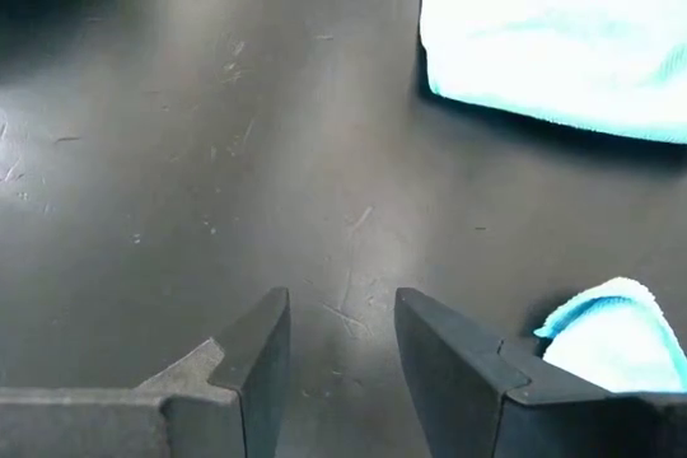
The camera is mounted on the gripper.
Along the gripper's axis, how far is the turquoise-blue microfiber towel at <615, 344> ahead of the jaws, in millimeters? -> 54 mm.
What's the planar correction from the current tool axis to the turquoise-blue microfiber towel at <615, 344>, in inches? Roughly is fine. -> Right: 5 in, down: 2 in.
